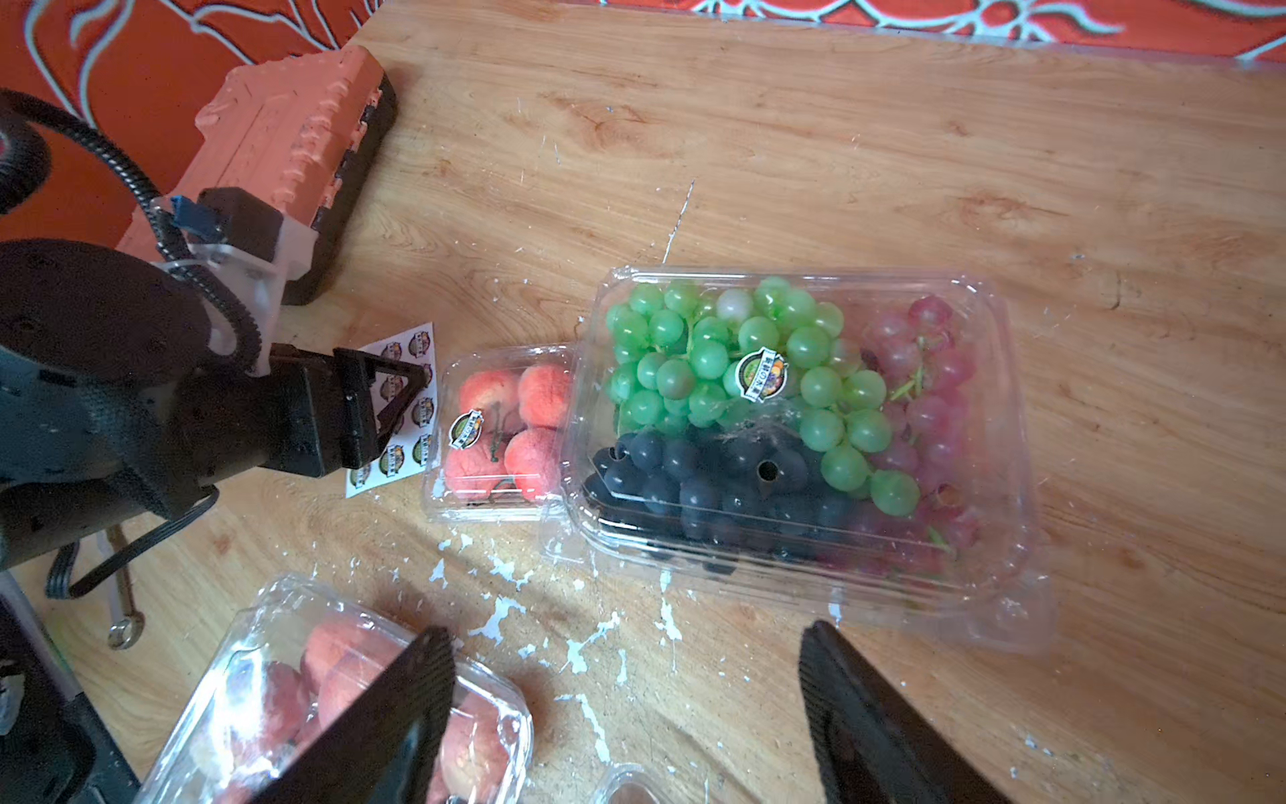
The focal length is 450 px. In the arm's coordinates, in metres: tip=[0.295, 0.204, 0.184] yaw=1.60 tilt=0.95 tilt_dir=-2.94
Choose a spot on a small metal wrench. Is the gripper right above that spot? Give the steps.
Small metal wrench: pixel (127, 618)
Where the gripper would land: (703, 639)
Error right in the image ≈ -0.403 m
Error up in the image ≈ 0.008 m
Image right, in the arm's axes = (cos(yaw), sin(yaw)) = (cos(1.60), sin(1.60)) = (-0.029, 1.000)
Image up, in the arm's axes = (-sin(yaw), cos(yaw)) = (-1.000, -0.029)
Move = error right × image right + error up × image up = -0.403 × (-0.029, 1.000) + 0.008 × (-1.000, -0.029) = (0.004, -0.403) m
Goal = tip + move = (0.295, 0.204) + (0.004, -0.403) = (0.299, -0.199) m
Length of the move = √(0.004² + (-0.403)²) = 0.403 m
Lined up (within 0.02 m)? 0.403 ≥ 0.02, so no
